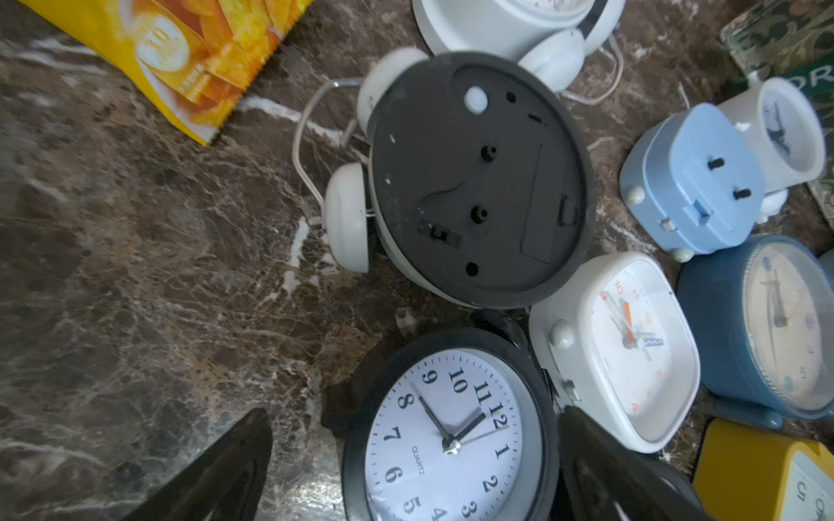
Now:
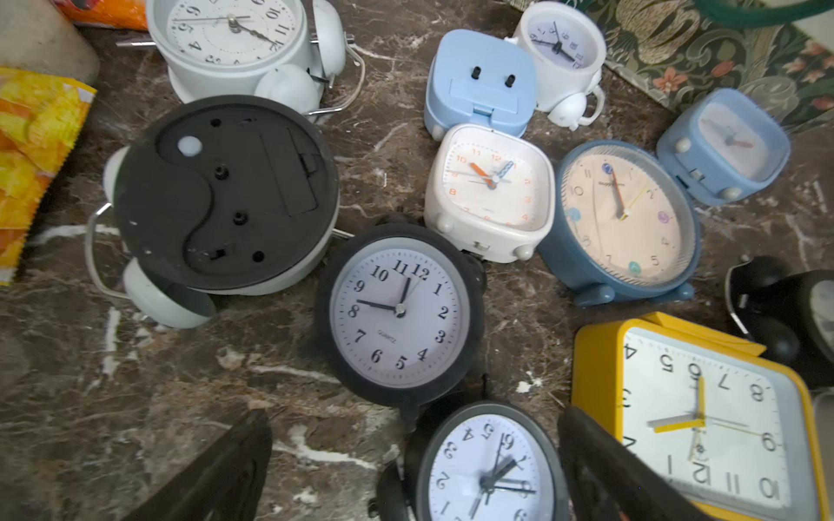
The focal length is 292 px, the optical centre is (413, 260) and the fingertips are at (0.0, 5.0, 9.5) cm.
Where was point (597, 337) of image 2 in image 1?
[744, 441]
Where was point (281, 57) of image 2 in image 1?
[574, 17]
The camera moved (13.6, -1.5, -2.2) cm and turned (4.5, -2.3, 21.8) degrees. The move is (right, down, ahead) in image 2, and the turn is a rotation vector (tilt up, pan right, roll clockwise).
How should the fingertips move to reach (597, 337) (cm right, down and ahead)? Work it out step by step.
In image 1: (744, 441)
Lens distortion: small
With the camera's turn undone = (744, 441) rotated by (-4.5, 2.3, -21.8) degrees = (838, 330)
Shift in x = 838 − 597 = 241 px
Pixels from centre = 838 − 413 = 425 px
Depth = (focal length × move right − pixels from centre × move ahead) ÷ shift = (292 × 13.6 − 425 × (-2.2)) ÷ 241 = (3971.2 − (-935)) ÷ 241 = 4906.2 ÷ 241 = 20.4 cm
Right of the camera ≈ 12.9 cm
Down from the camera ≈ 5.0 cm
Offset = (right, down, depth) − fingertips = (12.9, 5.0, 20.4) − (0.0, 5.0, 9.5) = (12.9, 0.0, 10.9) cm
Between the fingers? no
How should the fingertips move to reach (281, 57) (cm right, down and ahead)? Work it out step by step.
In image 1: (574, 17)
Lens distortion: small
With the camera's turn undone = (574, 17) rotated by (-4.5, 2.3, -21.8) degrees = (485, 9)
Shift in x = 485 − 281 = 204 px
Pixels from centre = 485 − 413 = 72 px
Depth = (focal length × move right − pixels from centre × move ahead) ÷ shift = (292 × 13.6 − 72 × (-2.2)) ÷ 204 = (3971.2 − (-158.4)) ÷ 204 = 4129.6 ÷ 204 = 20.2 cm
Right of the camera ≈ -9.2 cm
Down from the camera ≈ -13.2 cm
Offset = (right, down, depth) − fingertips = (-9.2, -13.2, 20.2) − (0.0, 5.0, 9.5) = (-9.2, -18.2, 10.7) cm
Between the fingers? no
